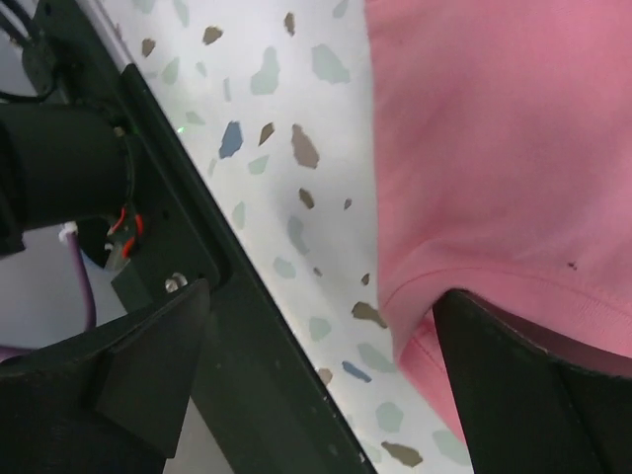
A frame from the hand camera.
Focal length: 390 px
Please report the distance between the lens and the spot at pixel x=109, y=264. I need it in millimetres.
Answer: 271 millimetres
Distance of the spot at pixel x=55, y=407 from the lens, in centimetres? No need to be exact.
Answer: 6 centimetres
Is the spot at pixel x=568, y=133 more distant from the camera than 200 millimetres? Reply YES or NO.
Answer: NO
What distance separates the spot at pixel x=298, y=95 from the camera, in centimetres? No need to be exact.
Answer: 17 centimetres
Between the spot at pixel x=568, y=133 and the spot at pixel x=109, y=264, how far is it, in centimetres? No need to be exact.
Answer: 28 centimetres
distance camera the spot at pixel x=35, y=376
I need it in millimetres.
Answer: 60 millimetres
